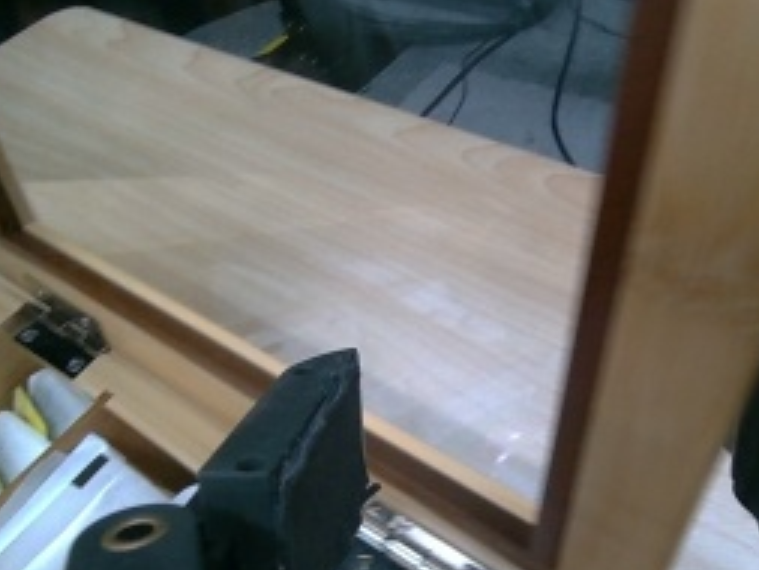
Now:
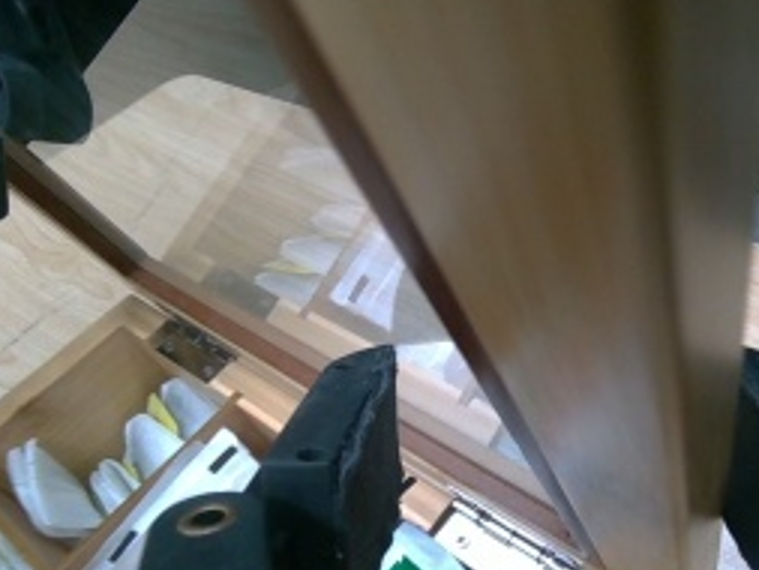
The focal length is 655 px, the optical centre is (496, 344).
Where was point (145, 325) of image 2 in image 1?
out of view
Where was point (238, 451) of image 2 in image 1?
[110, 461]
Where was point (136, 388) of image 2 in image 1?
out of view
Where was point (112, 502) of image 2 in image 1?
out of view
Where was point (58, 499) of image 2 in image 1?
out of view
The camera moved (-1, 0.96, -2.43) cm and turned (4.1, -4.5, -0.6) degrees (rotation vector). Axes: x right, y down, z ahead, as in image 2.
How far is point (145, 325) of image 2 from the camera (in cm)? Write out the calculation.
In image 1: out of view, so can't triangulate
Estimated depth ≈ 23.7 cm
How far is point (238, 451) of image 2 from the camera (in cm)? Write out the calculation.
In image 1: (110, 461)
Lens distortion: small
Corrected for the turn = (110, 461) rotated by (-4.1, 4.5, 0.6) degrees = (170, 500)
Disparity in x = 170 - 238 = -68 px
Pixels from centre = 170 - 496 = -326 px
Depth = (focal length * move right - pixels from centre * move ahead) / disparity = (655 * (-1) - (-326) * (-2.43)) / (-68) = (-655 - 792.18) / (-68) = -1447.18 / (-68) = 21.3 cm
